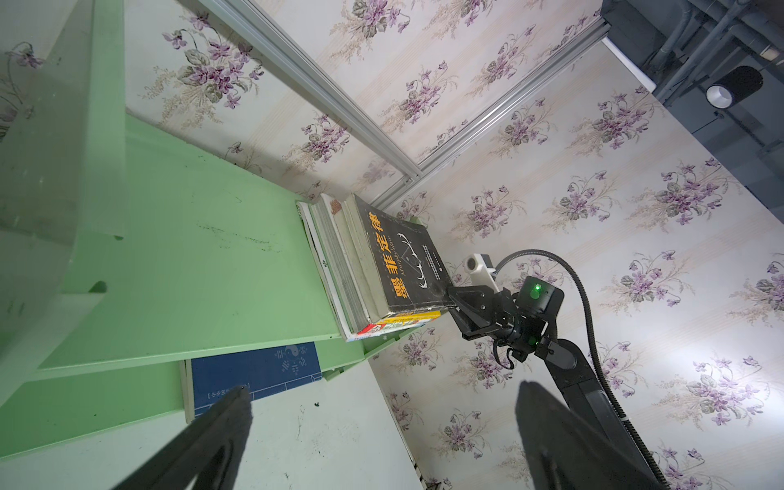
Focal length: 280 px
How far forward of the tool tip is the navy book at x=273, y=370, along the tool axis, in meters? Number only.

0.192

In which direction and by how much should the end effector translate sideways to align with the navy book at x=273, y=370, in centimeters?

left by 15.1

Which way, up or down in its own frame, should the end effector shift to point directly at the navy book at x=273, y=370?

down

